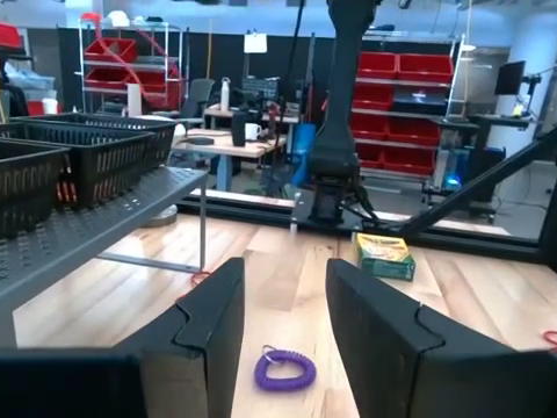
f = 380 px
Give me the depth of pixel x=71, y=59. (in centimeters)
~390.3 centimeters
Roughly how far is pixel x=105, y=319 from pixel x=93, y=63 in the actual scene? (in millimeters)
~4087 millimeters
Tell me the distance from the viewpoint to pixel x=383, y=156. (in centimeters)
~391.9 centimeters
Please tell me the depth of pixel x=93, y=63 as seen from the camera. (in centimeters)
~371.8 centimeters
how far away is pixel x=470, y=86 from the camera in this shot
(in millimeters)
~3685 millimeters
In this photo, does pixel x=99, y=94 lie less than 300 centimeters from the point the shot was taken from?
no
